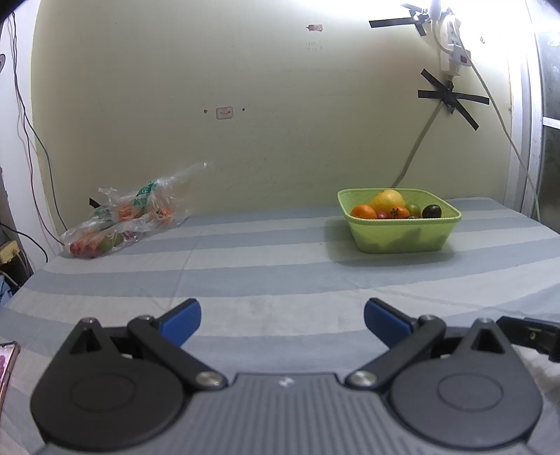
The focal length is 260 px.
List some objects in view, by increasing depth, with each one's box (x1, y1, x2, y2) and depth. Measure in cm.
- green plastic basket: [338, 188, 462, 253], 31.5 cm
- orange fruit: [390, 206, 411, 219], 32.7 cm
- orange fruit: [350, 204, 377, 219], 33.0 cm
- green lime: [406, 203, 422, 218], 34.1 cm
- yellow fruit: [368, 189, 405, 213], 36.2 cm
- red fruit: [69, 235, 88, 257], 39.4 cm
- green lime: [97, 233, 124, 254], 39.7 cm
- clear plastic bag: [61, 163, 207, 258], 45.6 cm

